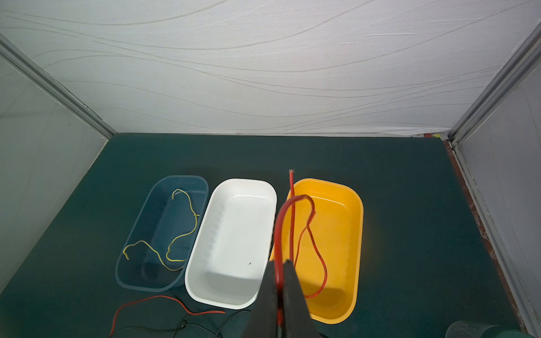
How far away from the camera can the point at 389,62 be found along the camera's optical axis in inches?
16.51

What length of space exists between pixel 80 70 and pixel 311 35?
0.64 meters

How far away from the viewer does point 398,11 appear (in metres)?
0.34

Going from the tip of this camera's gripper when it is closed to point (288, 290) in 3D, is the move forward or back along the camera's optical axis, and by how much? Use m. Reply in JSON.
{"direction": "back", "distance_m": 0.022}

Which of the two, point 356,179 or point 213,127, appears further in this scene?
point 213,127

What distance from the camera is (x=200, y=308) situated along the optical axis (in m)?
0.40

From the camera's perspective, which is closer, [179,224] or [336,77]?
[336,77]

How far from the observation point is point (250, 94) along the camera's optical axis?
0.53m

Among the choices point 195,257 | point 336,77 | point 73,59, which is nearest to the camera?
point 195,257

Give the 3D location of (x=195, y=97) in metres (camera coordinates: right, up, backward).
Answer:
(-0.249, 0.182, -0.559)

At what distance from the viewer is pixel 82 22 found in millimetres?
424

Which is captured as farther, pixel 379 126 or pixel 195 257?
pixel 379 126

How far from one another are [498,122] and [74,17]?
3.188 feet

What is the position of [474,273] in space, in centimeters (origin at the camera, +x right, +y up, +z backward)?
(38.0, -20.3, -37.0)

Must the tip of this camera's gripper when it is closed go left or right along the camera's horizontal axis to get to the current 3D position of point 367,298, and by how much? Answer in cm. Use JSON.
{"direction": "right", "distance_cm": 17.2}

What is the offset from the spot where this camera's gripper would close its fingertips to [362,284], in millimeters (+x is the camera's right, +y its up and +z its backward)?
(169, -181, -292)

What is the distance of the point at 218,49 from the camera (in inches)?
17.19

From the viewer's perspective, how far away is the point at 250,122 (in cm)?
61.7

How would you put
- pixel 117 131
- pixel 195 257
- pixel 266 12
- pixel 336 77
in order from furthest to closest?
pixel 117 131 → pixel 336 77 → pixel 195 257 → pixel 266 12

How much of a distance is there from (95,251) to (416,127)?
95.0 cm

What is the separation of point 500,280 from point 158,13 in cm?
83.3

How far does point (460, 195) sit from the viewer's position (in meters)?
0.45

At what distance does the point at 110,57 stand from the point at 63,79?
0.23 meters

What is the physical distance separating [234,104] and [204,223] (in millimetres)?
323

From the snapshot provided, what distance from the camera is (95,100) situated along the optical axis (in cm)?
62.4

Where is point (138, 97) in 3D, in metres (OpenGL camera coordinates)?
(-0.438, 0.192, -0.588)

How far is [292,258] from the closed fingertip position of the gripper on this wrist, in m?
0.36
